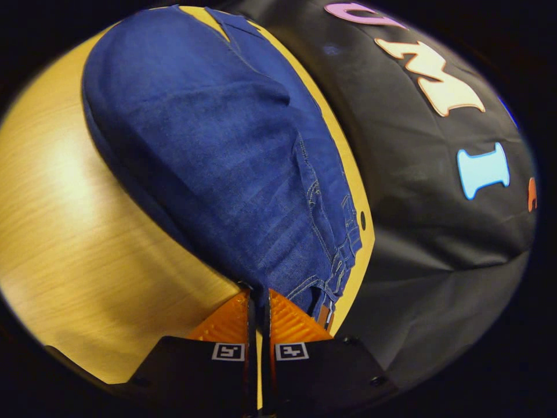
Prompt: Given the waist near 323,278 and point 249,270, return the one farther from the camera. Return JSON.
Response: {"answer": "waist near 323,278"}

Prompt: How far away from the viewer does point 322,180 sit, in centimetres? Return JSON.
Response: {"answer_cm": 25.2}

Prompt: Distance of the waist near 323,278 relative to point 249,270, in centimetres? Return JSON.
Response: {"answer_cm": 11.6}

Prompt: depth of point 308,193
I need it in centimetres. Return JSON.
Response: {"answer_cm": 21.0}

